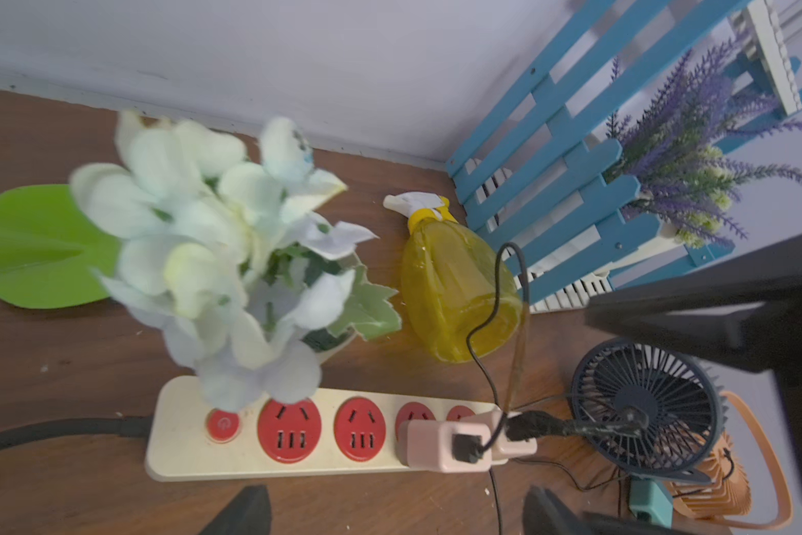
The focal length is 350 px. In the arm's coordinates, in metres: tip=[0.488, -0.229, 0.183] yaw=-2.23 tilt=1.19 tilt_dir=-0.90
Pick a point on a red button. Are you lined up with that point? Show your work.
Red button: at (220, 422)
Spot straight below the gripper: (255, 531)
Offset right in the picture: about -0.036 m
Offset up in the picture: about 0.045 m
Picture right, in the arm's axes = (cos(yaw), sin(yaw)) = (cos(-2.23), sin(-2.23)) = (-0.612, -0.790)
Picture up, in the arm's axes = (-sin(yaw), cos(yaw)) = (0.790, -0.612)
Move = offset right * picture right + offset up * picture up = -0.036 * (-0.612, -0.790) + 0.045 * (0.790, -0.612) = (0.058, 0.001) m
Goal = tip + move = (0.488, -0.229) + (0.058, 0.001) = (0.546, -0.228) m
Distance to move = sqrt(0.058^2 + 0.001^2) = 0.058 m
Lined up (within 0.02 m)? 0.058 >= 0.02, so no
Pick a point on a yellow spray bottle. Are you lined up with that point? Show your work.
Yellow spray bottle: at (446, 265)
Spot straight below the gripper: (255, 531)
Offset right in the picture: about 0.100 m
Offset up in the picture: about 0.176 m
Picture right, in the arm's axes = (cos(yaw), sin(yaw)) = (cos(-2.23), sin(-2.23)) = (-0.612, -0.790)
Picture up, in the arm's axes = (-sin(yaw), cos(yaw)) = (0.790, -0.612)
Move = offset right * picture right + offset up * picture up = 0.100 * (-0.612, -0.790) + 0.176 * (0.790, -0.612) = (0.078, -0.187) m
Goal = tip + move = (0.488, -0.229) + (0.078, -0.187) = (0.566, -0.416) m
Distance to move = sqrt(0.078^2 + (-0.187)^2) = 0.203 m
Lined up (within 0.02 m)? 0.203 >= 0.02, so no
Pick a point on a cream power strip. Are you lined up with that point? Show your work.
Cream power strip: at (330, 435)
Spot straight below the gripper: (255, 531)
Offset right in the picture: about 0.031 m
Offset up in the picture: about 0.049 m
Picture right, in the arm's axes = (cos(yaw), sin(yaw)) = (cos(-2.23), sin(-2.23)) = (-0.612, -0.790)
Picture up, in the arm's axes = (-sin(yaw), cos(yaw)) = (0.790, -0.612)
Move = offset right * picture right + offset up * picture up = 0.031 * (-0.612, -0.790) + 0.049 * (0.790, -0.612) = (0.020, -0.054) m
Goal = tip + move = (0.488, -0.229) + (0.020, -0.054) = (0.508, -0.283) m
Distance to move = sqrt(0.020^2 + (-0.054)^2) = 0.058 m
Lined up (within 0.02 m)? 0.058 >= 0.02, so no
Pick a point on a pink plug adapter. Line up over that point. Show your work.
Pink plug adapter: at (426, 437)
Spot straight below the gripper: (255, 531)
Offset right in the picture: about 0.087 m
Offset up in the picture: about 0.049 m
Picture right, in the arm's axes = (cos(yaw), sin(yaw)) = (cos(-2.23), sin(-2.23)) = (-0.612, -0.790)
Picture up, in the arm's axes = (-sin(yaw), cos(yaw)) = (0.790, -0.612)
Move = offset right * picture right + offset up * picture up = 0.087 * (-0.612, -0.790) + 0.049 * (0.790, -0.612) = (-0.015, -0.099) m
Goal = tip + move = (0.488, -0.229) + (-0.015, -0.099) = (0.473, -0.328) m
Distance to move = sqrt((-0.015)^2 + (-0.099)^2) = 0.100 m
Lined up before the move (within 0.02 m)? 0.100 >= 0.02, so no
